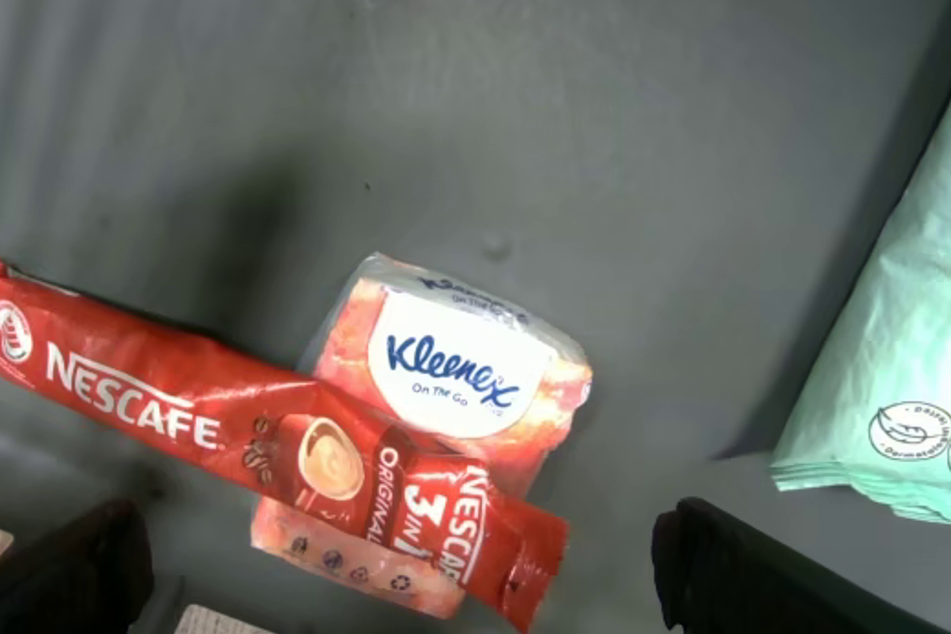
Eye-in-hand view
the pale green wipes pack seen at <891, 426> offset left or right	right 10 cm
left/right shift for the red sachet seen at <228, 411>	left 4 cm
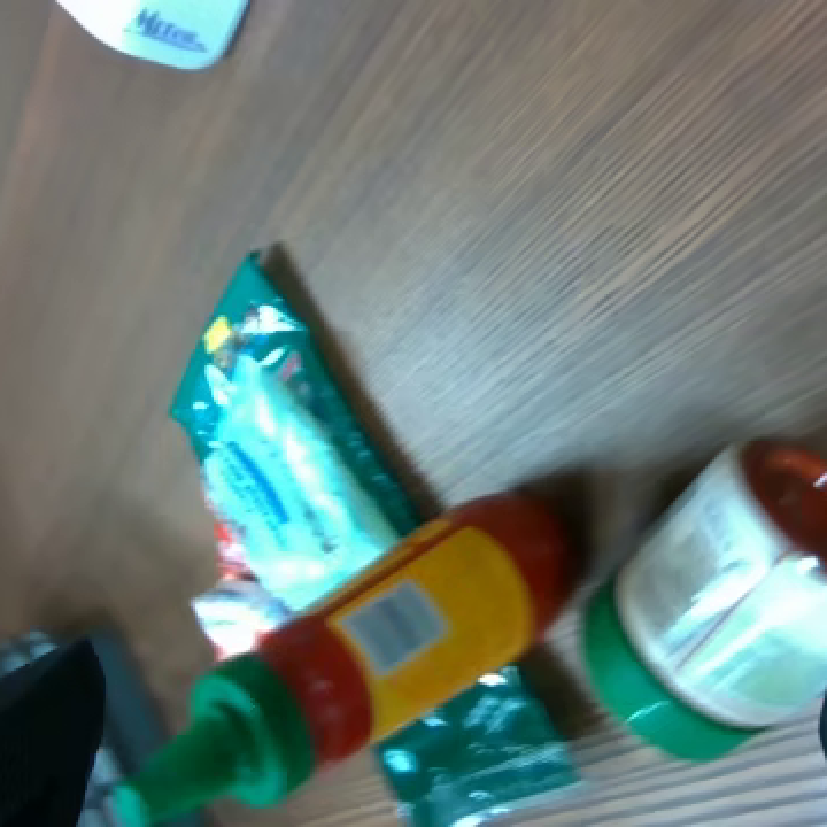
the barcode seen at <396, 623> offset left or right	left 2 cm
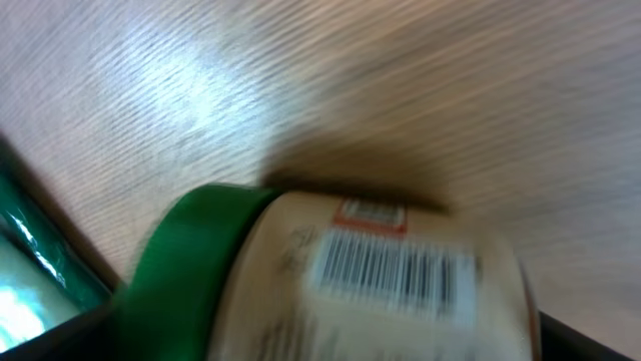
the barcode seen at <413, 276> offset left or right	right 2 cm
